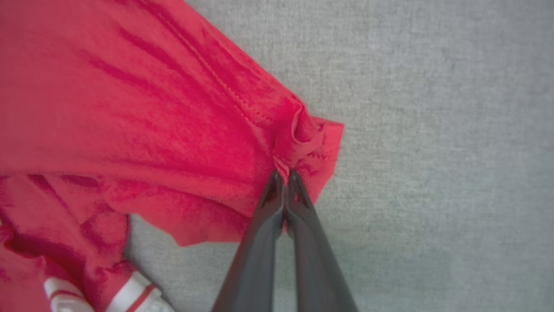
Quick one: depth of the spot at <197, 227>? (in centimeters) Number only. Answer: 10.0
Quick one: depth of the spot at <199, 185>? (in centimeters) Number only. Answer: 9.6
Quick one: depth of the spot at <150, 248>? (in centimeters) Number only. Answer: 10.9
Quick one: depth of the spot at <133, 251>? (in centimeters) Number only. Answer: 11.0
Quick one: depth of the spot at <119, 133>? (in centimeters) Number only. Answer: 9.7
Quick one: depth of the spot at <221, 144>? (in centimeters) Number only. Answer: 9.7
